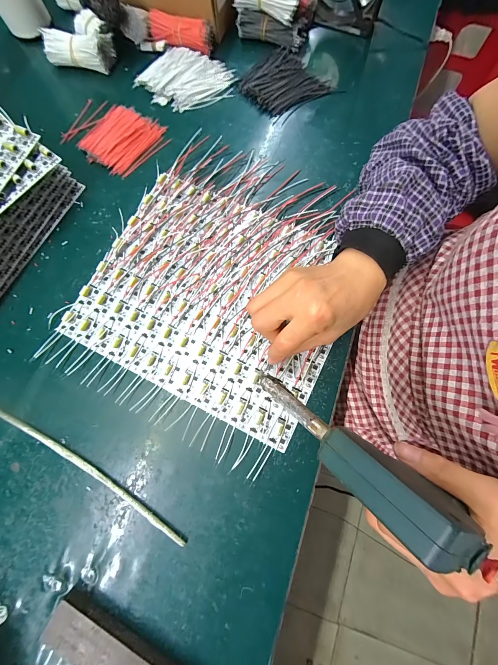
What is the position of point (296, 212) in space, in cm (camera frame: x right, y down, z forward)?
(6.0, -15.2, 33.9)

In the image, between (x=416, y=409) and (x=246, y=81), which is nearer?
(x=416, y=409)

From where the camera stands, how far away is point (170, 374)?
29.5 cm

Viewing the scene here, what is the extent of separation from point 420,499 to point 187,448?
8.19 inches

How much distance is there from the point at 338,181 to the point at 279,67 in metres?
0.19

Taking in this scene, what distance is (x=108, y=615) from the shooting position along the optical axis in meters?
0.24

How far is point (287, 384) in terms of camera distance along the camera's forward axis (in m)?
0.29

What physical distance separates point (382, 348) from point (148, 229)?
0.32 meters

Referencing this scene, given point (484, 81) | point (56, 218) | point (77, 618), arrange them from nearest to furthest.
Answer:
1. point (77, 618)
2. point (56, 218)
3. point (484, 81)

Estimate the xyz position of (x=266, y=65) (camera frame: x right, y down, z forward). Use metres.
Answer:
(0.025, -0.381, 0.382)

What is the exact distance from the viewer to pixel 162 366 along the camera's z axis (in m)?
0.30

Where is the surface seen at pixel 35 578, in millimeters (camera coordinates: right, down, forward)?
(-203, 233, 254)

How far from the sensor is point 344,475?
16.8 cm

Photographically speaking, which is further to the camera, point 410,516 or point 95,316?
point 95,316

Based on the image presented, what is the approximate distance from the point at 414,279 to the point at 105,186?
0.41 meters

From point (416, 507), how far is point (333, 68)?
620 mm

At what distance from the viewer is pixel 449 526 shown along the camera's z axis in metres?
0.13

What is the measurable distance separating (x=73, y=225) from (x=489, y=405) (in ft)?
1.56

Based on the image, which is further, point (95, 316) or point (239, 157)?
point (239, 157)

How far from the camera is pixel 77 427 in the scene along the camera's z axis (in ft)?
0.94

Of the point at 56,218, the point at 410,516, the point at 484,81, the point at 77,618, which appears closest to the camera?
the point at 410,516

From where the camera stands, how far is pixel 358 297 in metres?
0.23

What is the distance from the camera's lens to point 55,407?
0.29 metres
